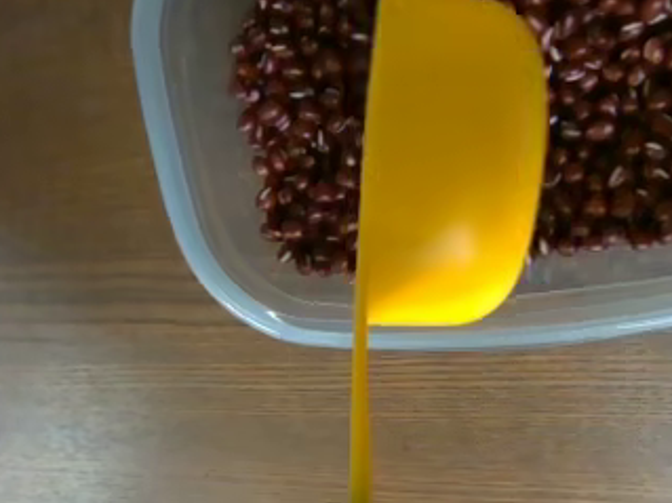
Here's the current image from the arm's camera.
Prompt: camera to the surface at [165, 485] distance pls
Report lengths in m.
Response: 0.31

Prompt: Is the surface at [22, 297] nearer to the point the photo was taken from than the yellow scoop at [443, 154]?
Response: No

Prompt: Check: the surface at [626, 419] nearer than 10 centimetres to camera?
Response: No

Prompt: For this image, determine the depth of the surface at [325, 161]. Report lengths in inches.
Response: 8

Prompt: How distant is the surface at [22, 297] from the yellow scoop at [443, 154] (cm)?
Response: 27

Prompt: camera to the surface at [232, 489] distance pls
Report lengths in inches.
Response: 12

